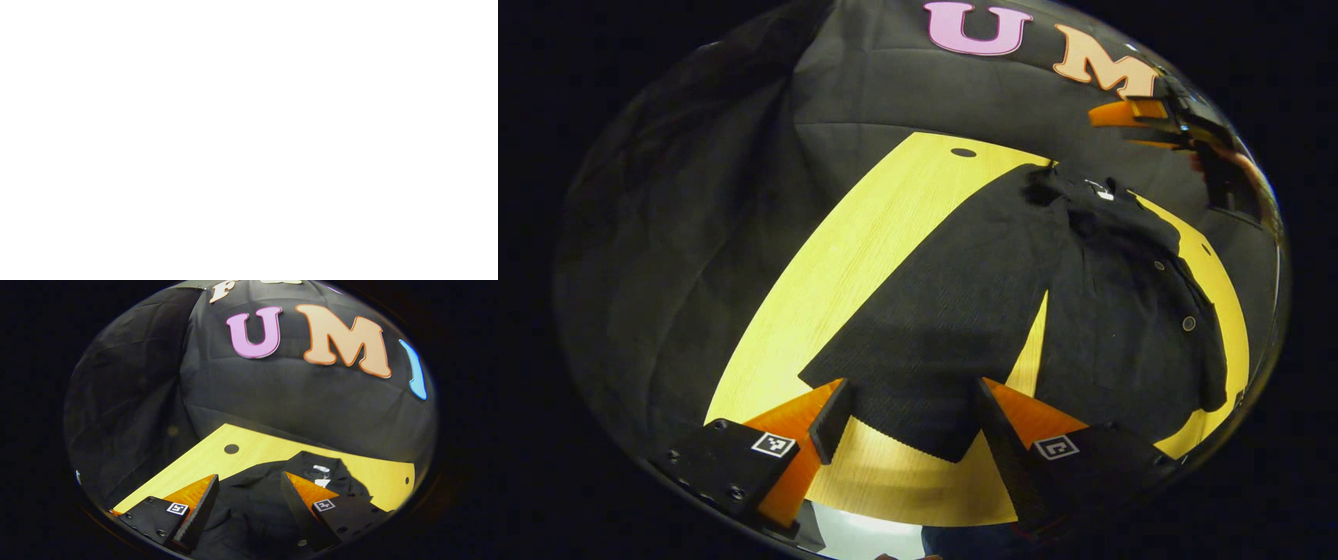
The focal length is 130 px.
[request] Which sits further from the lens, the spot at pixel 301,422 or the garment at 253,509?
[reply] The spot at pixel 301,422.
[request] Estimate the camera's range to the spot at pixel 202,425.
[reply] 896 millimeters.
[request] Find the real distance, not the image one, between the spot at pixel 232,360 and the garment at 253,509.
[reply] 669 millimeters.
[request] what depth is the spot at pixel 217,446 at
[reply] 426 millimeters.
[request] Can you estimate how far the spot at pixel 257,347 is from the spot at pixel 310,367?
[reply] 247 millimeters.
[request] what is distance of the spot at pixel 193,453 to the camera
[reply] 389 millimeters.
